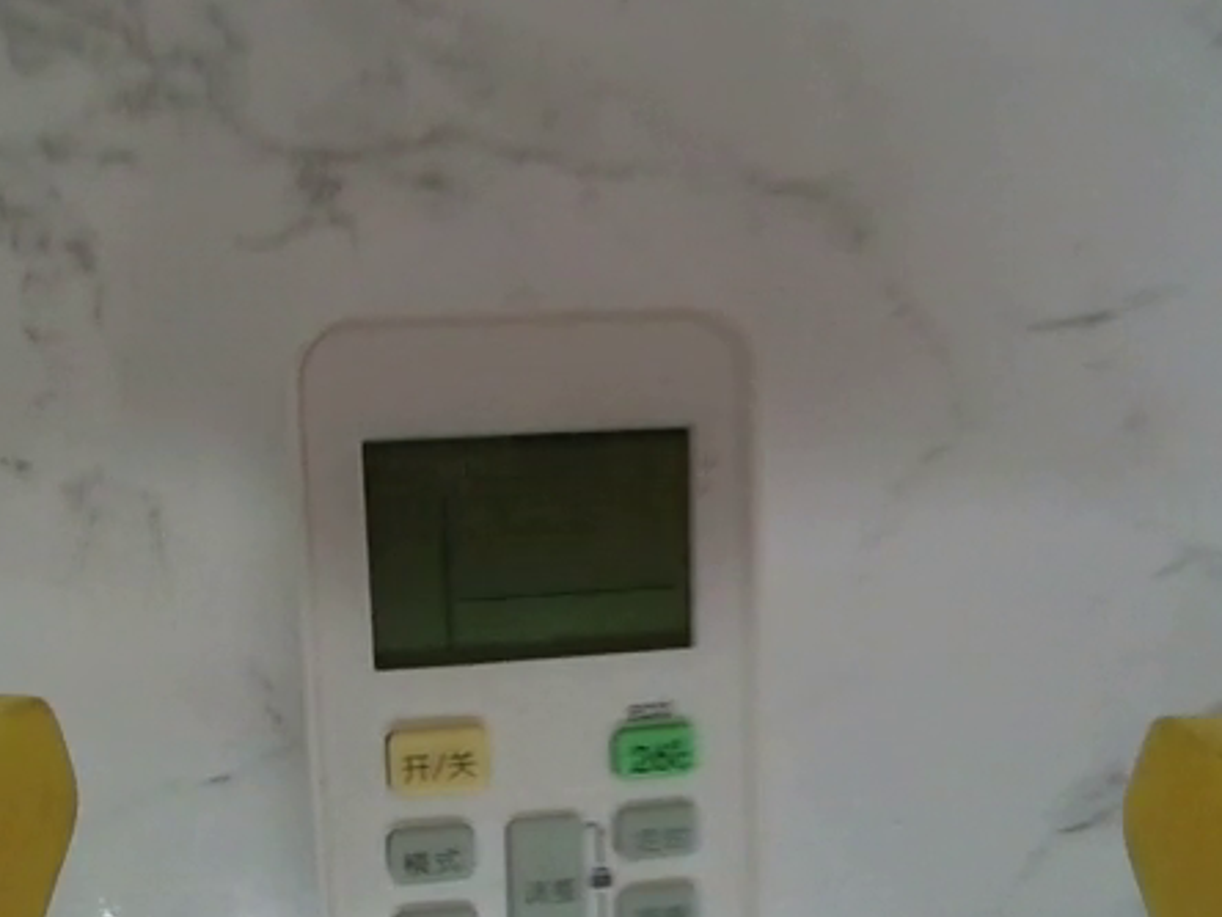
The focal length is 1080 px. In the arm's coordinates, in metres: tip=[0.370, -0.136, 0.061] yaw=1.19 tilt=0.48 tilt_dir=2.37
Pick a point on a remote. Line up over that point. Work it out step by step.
Remote: at (527, 709)
Where the gripper would land: (547, 657)
Error right in the picture ≈ -0.002 m
Error up in the picture ≈ -0.006 m
Picture right, in the arm's axes = (cos(yaw), sin(yaw)) = (cos(1.19), sin(1.19)) = (0.372, 0.928)
Picture up, in the arm's axes = (-sin(yaw), cos(yaw)) = (-0.928, 0.372)
Move = error right × picture right + error up × picture up = -0.002 × (0.372, 0.928) + (-0.006) × (-0.928, 0.372) = (0.005, -0.004) m
Target = tip + move = (0.370, -0.136) + (0.005, -0.004) = (0.375, -0.140) m
Distance to move = √(0.005² + (-0.004)²) = 0.006 m
Lined up before the move (within 0.02 m)? 0.006 < 0.02, so yes
